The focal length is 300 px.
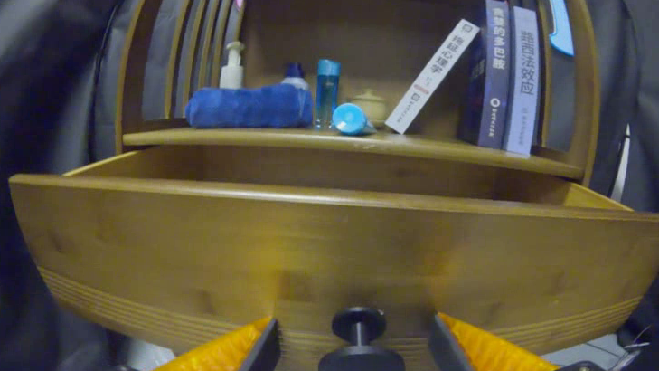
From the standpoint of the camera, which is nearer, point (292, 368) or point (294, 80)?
point (292, 368)

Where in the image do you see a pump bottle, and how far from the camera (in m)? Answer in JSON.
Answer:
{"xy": [232, 65], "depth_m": 0.494}

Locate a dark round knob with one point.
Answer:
(361, 363)

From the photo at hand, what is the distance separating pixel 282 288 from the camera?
0.447 feet

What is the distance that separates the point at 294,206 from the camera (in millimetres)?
124

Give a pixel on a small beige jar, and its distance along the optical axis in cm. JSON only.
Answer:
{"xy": [370, 106], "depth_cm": 48.5}

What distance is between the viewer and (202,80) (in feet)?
1.467

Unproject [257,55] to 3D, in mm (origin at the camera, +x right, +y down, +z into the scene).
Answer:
(-161, -325, 573)

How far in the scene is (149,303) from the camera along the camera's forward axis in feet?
0.483

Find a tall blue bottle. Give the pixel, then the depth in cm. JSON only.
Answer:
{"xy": [327, 91], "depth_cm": 51.3}

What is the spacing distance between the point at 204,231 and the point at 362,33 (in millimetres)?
593

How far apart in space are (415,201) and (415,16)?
0.618 m

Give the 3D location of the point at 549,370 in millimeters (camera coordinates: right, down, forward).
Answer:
(78, 74, 62)

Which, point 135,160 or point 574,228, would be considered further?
point 135,160

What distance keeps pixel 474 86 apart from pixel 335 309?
44.4cm

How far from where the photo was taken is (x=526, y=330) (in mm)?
140

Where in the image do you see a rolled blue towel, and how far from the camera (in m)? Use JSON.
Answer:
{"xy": [249, 107], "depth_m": 0.355}

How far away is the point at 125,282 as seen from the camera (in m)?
0.145

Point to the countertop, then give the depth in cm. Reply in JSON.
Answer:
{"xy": [276, 138], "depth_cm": 26.6}

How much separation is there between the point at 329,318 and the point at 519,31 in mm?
439

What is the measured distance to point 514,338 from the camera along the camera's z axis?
142mm

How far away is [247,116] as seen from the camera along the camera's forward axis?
1.178 ft

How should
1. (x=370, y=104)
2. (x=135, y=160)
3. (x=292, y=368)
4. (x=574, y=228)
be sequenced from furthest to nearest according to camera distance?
(x=370, y=104) → (x=135, y=160) → (x=292, y=368) → (x=574, y=228)
